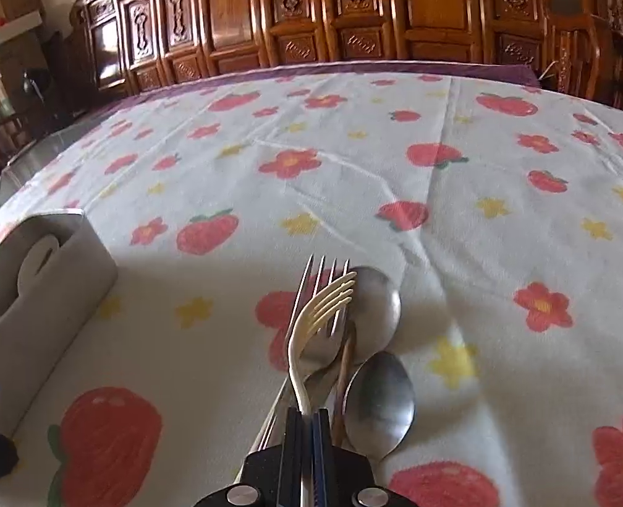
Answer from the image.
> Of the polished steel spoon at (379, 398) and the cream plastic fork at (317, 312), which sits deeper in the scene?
The cream plastic fork.
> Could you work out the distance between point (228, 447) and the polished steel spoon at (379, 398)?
7.0 cm.
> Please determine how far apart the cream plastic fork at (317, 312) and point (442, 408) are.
7.1 cm.
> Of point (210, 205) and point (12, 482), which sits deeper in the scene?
Point (210, 205).
